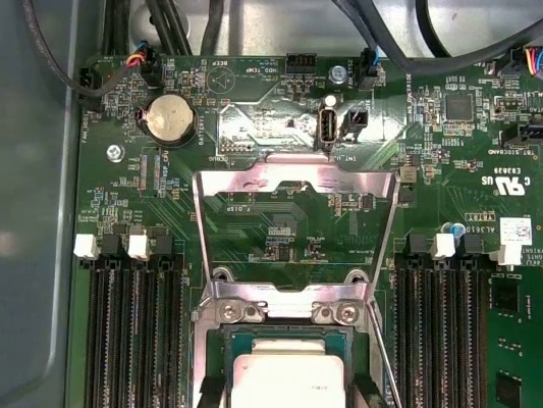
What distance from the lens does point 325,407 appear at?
5.85 inches

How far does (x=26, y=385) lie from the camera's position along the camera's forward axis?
0.452 ft

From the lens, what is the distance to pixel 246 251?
0.17 meters

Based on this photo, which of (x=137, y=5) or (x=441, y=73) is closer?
(x=441, y=73)

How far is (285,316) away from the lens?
0.515 feet

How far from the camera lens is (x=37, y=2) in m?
0.15

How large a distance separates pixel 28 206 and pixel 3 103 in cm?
3.5

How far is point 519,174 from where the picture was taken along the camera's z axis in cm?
17.1

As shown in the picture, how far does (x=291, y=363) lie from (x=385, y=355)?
0.126 ft

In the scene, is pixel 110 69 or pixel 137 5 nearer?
pixel 110 69

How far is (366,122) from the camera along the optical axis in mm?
167

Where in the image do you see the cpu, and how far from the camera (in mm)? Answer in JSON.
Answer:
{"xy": [286, 395], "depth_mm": 149}

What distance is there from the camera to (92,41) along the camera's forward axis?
0.19 metres

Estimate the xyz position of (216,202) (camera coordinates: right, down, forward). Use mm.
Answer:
(-23, -1, 169)

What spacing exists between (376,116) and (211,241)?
0.09 metres

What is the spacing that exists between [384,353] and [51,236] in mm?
140

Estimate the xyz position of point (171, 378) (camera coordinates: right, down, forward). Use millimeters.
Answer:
(-40, 70, 158)

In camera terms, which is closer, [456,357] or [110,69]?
[456,357]
